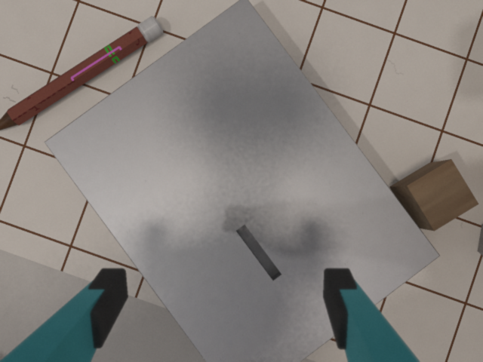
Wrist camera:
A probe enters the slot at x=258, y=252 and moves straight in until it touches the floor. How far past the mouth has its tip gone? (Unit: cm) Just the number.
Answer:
1.0
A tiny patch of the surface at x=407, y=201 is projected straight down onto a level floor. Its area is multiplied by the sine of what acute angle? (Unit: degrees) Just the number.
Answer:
0
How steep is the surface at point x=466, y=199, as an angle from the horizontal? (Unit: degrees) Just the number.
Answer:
0
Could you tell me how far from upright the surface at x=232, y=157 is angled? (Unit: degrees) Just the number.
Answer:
90
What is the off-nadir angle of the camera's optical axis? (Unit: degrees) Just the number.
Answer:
2
